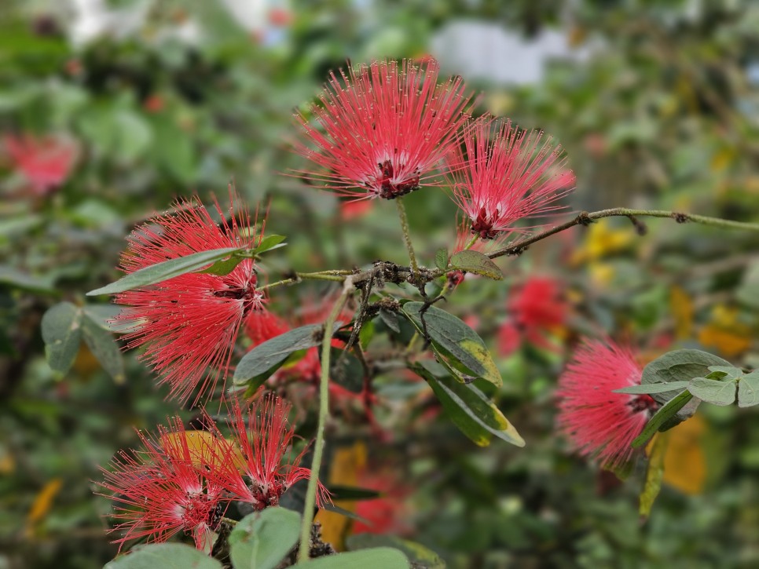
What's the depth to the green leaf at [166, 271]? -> 33.4 cm
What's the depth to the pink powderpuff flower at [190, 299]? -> 37.2 cm
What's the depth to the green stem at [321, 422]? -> 32.2 cm
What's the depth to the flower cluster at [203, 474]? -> 35.7 cm
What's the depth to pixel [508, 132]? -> 37.9 cm
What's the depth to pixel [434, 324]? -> 36.9 cm
